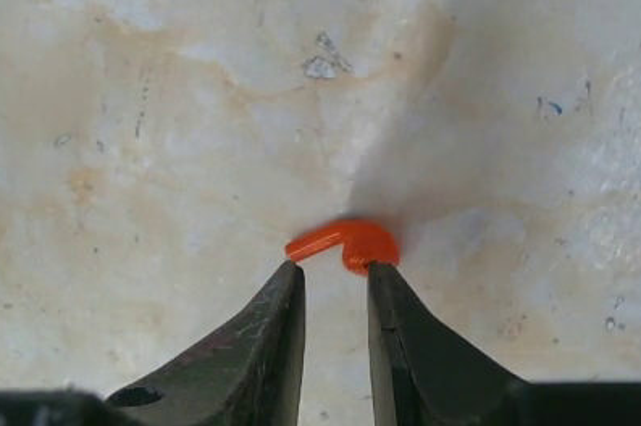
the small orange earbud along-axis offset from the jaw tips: 2 cm.
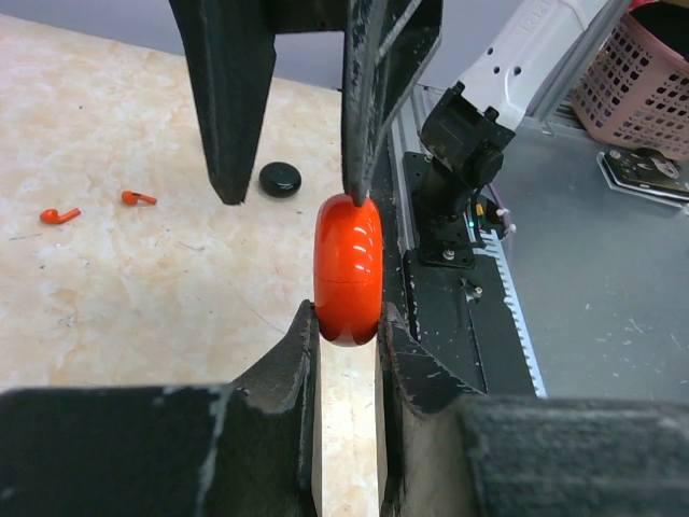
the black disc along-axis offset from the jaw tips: 30 cm.
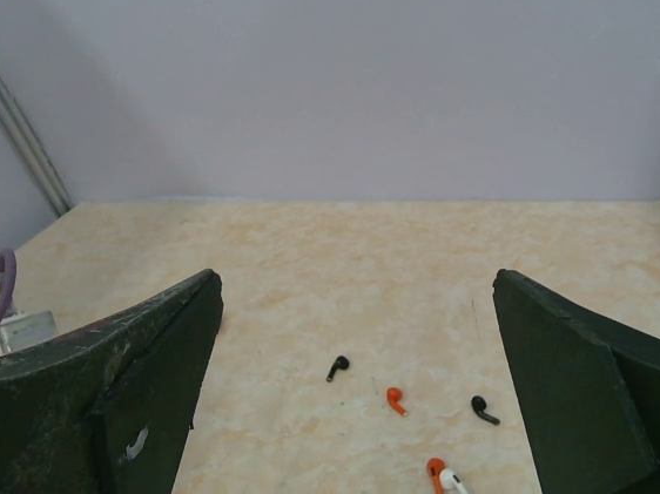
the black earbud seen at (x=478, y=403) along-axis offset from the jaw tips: 7 cm.
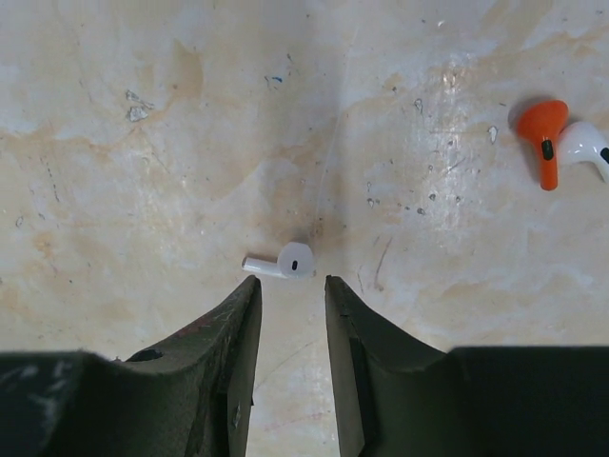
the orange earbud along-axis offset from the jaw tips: 3 cm.
